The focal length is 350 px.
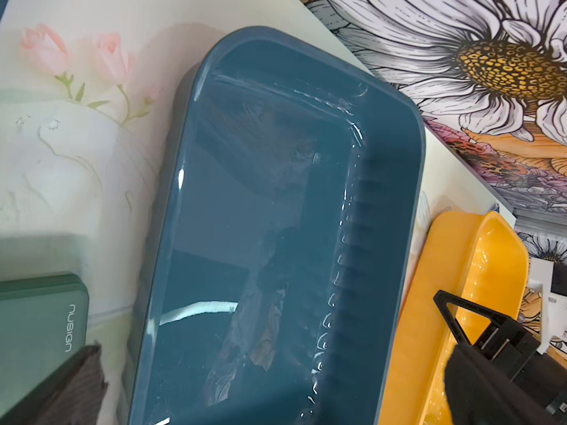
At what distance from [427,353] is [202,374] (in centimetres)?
28.7

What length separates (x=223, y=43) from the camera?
18.7cm

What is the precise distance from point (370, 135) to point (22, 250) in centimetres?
30.7

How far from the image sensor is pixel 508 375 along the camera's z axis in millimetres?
389

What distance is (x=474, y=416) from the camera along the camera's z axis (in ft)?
0.303

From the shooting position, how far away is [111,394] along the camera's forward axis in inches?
10.67

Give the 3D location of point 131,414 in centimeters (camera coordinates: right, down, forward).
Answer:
(-8.2, 10.0, 20.4)

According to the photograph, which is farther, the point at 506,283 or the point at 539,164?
the point at 506,283

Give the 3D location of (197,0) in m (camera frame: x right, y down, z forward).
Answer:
(-0.063, -0.146, 0.243)

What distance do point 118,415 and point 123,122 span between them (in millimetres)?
188

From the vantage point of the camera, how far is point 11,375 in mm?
206

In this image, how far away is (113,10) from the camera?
21.2 cm

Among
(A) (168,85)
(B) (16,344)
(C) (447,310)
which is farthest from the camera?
(C) (447,310)

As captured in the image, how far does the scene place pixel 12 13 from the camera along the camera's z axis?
183 mm

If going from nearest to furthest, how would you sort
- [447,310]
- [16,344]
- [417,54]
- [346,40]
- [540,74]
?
[16,344]
[540,74]
[417,54]
[346,40]
[447,310]

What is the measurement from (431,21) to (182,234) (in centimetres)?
26.2

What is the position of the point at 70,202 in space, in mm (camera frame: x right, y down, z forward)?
(-135, -7, 224)

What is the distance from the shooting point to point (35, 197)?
0.692ft

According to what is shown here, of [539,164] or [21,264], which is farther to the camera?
[539,164]

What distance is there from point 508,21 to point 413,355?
1.219 feet

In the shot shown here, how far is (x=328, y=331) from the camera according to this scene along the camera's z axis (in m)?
0.410

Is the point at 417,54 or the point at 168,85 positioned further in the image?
the point at 417,54

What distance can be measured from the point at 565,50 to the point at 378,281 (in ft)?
0.797
